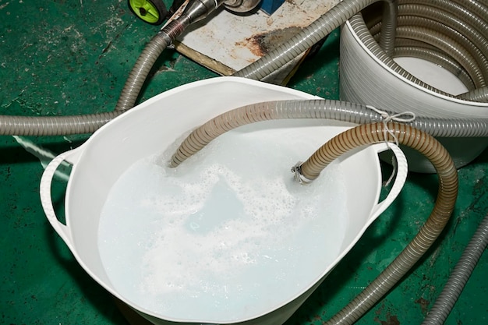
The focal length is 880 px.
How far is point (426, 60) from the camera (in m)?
1.766
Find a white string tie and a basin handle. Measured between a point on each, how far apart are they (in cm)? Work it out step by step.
White string tie: pixel (387, 130), depth ≈ 127.8 cm
Basin handle: pixel (47, 195), depth ≈ 122.7 cm
Gap in the image plane ≈ 48.9 cm
Depth gap = 127.8 - 122.7 = 5.1 cm
Total distance = √(gap in the image plane² + depth gap²) = √(48.9² + 5.1²) = 49.2 cm
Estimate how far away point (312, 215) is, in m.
1.467
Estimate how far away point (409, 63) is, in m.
1.765
